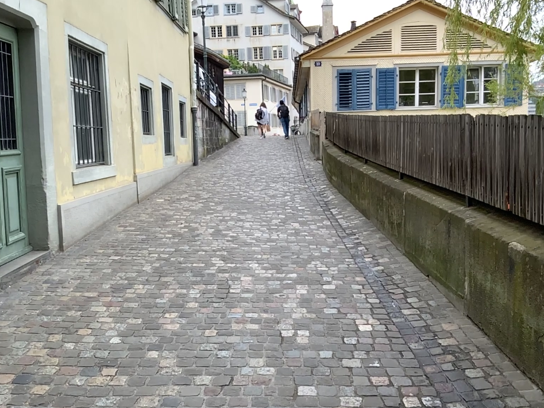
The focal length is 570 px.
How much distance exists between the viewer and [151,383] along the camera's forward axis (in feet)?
9.67

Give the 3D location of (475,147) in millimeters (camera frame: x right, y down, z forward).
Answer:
(1367, -382, 3749)

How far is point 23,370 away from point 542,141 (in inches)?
117

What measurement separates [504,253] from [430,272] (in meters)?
1.42

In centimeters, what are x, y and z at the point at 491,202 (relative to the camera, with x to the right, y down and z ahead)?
(141, -1, 359)

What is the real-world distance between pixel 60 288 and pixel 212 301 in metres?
1.21

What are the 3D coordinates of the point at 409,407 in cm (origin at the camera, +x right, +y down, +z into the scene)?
(66, 98, 271)

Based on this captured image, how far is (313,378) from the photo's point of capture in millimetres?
3010

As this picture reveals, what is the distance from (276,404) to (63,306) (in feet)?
6.45

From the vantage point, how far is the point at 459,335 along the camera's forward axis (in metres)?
3.49

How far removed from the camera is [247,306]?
4.09 m

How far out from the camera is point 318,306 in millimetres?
4093

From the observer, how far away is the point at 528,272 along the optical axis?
287 cm

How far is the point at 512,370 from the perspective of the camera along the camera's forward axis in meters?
3.02

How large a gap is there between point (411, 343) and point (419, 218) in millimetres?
1670

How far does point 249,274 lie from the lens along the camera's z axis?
4.86 metres

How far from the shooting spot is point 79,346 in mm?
3369
